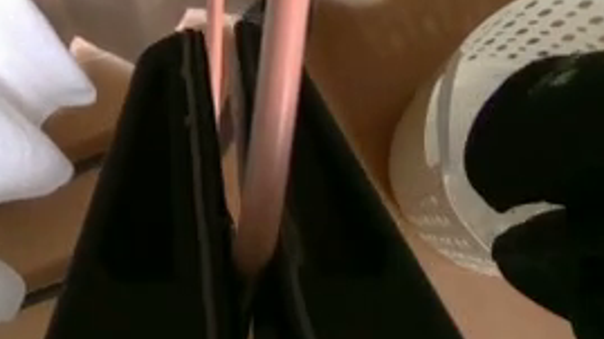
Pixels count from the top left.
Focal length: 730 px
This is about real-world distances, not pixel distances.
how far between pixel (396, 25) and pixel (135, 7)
about 55.8 cm
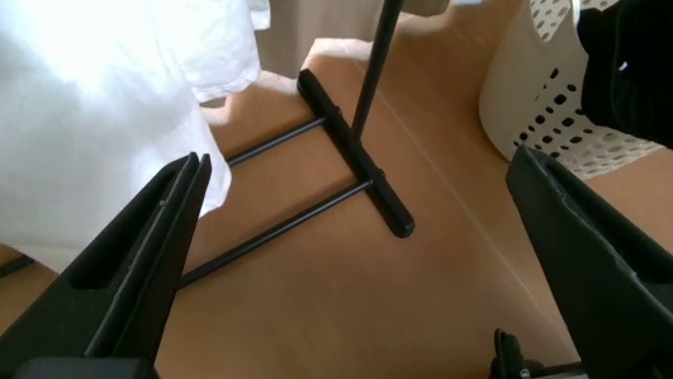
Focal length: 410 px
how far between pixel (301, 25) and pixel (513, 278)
about 60.5 cm
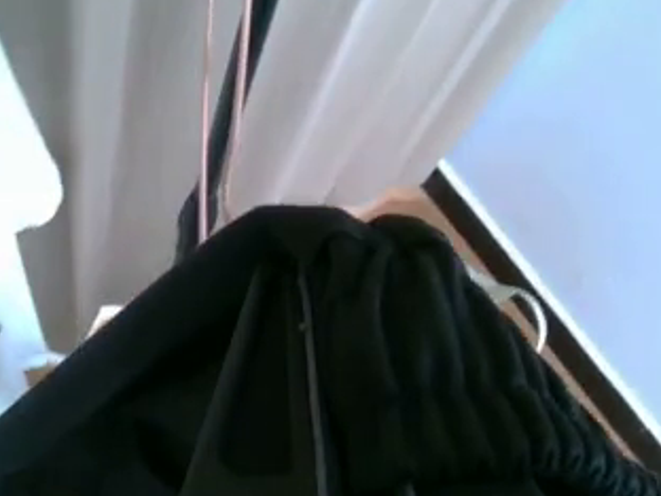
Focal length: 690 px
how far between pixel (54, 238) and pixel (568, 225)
about 110.1 cm
